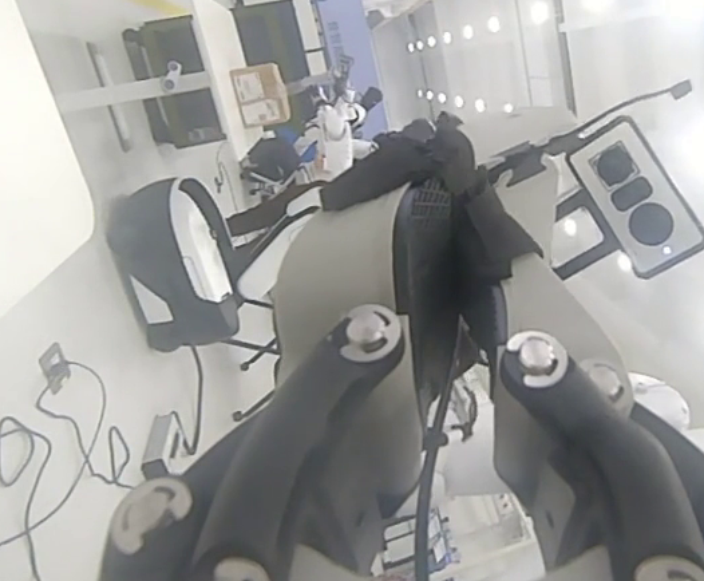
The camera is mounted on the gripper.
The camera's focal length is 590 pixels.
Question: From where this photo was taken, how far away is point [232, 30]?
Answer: 2.59 m

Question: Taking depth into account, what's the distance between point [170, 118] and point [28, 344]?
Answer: 1.75 m

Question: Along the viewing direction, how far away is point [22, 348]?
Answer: 1.88 m

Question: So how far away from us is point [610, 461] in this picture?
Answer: 0.07 m

